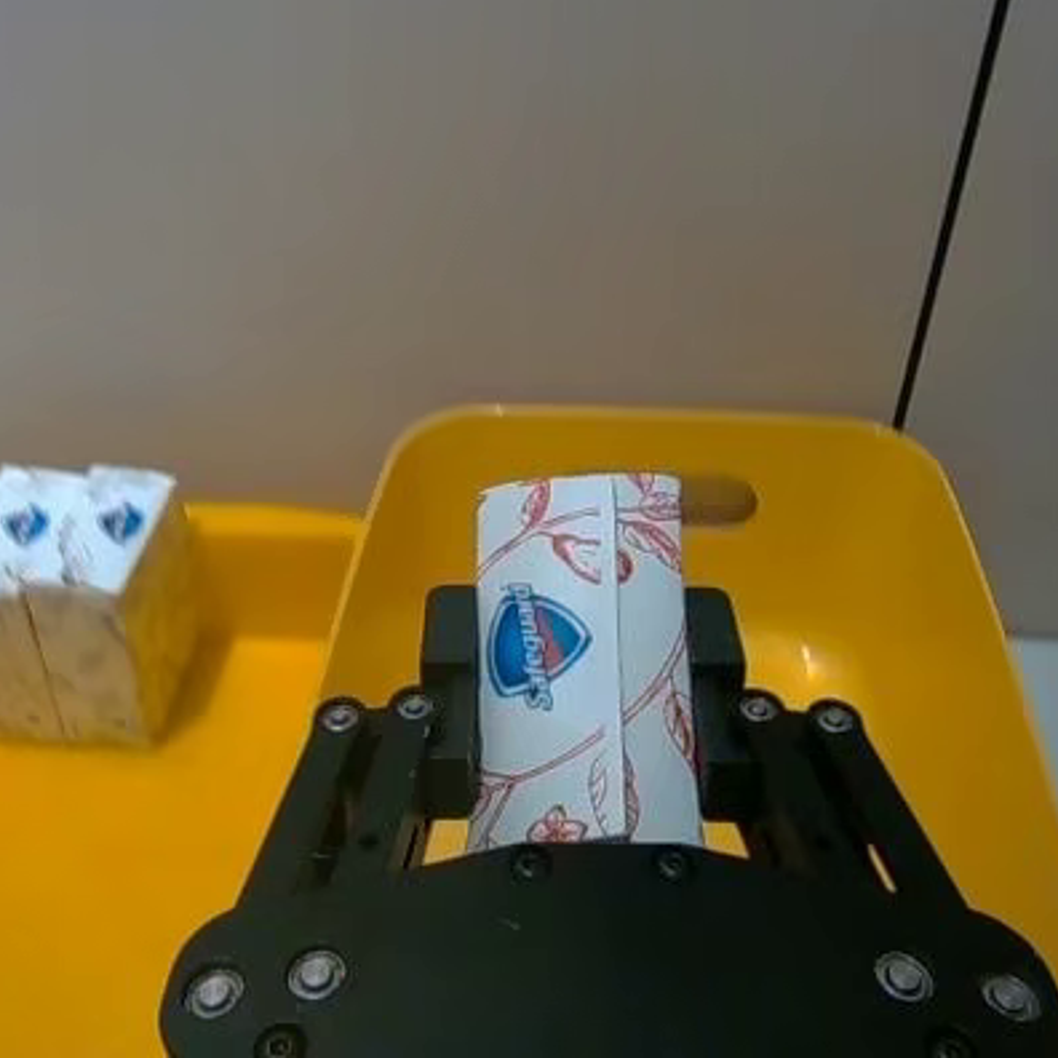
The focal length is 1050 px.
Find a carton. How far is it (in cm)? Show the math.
Position in the image: (578, 682)
Edge pixels: (480, 664), (691, 656)
Size in the image = sqrt((691 - 480)^2 + (664 - 656)^2) = 211 px
True size ≈ 3.1 cm
Depth = focal length * true size / size in the image = 1050 * 3.1 / 211 = 15.4 cm
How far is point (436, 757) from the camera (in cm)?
14.4
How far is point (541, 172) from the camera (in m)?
0.348
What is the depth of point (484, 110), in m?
0.336
